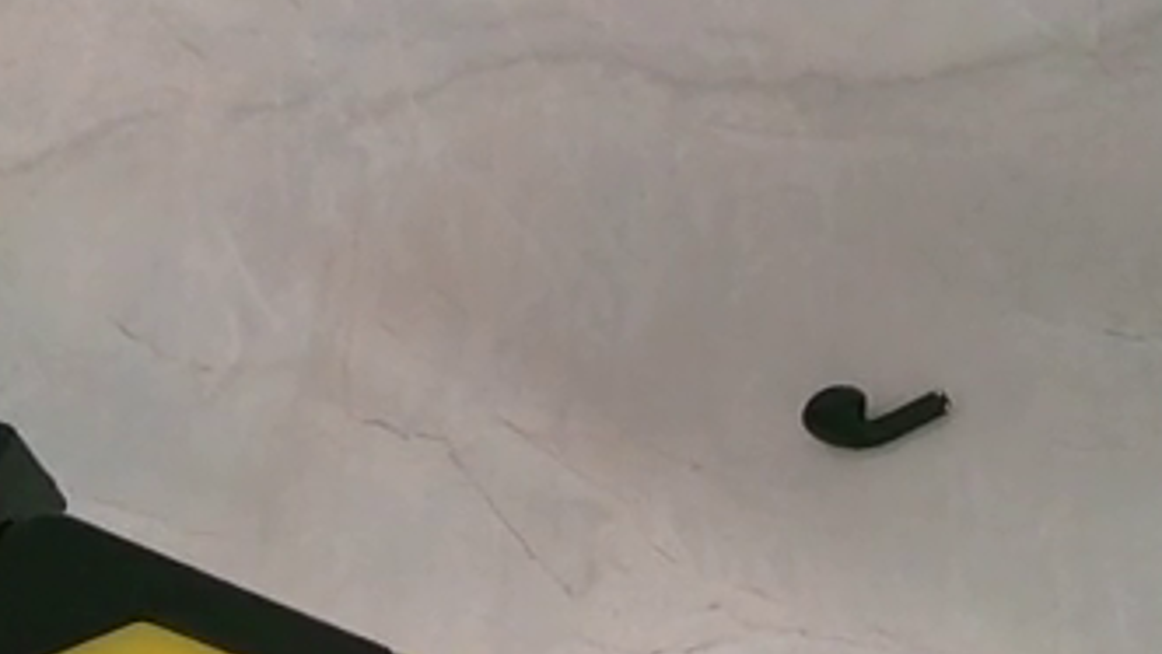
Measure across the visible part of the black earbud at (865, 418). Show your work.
Physical size ≈ 2.8 cm
Edges: (802, 414), (925, 423)
Size in pixels = sqrt((925 - 802)^2 + (423 - 414)^2) = 123 px
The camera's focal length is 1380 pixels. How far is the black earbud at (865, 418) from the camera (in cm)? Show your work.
Distance = focal length * physical size / size in pixels = 1380 * 2.8 / 123 = 31.4 cm
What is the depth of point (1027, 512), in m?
0.302
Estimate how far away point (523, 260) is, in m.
0.385
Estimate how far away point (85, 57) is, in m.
0.503
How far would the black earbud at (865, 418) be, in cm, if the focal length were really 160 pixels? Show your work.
Distance = focal length * physical size / size in pixels = 160 * 2.8 / 123 = 3.6 cm
